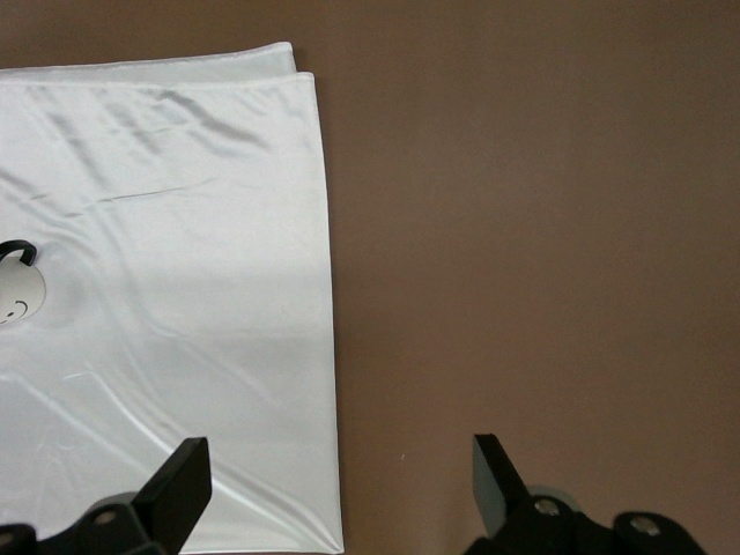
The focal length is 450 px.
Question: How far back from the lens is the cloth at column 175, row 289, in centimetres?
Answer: Close to 61.3 cm.

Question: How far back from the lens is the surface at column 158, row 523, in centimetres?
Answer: Close to 11.5 cm.

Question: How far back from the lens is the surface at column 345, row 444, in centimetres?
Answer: Close to 64.4 cm.

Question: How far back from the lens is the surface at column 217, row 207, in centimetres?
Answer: Close to 59.7 cm.

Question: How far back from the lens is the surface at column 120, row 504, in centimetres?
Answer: Close to 10.8 cm.

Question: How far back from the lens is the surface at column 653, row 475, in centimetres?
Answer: Close to 64.1 cm.

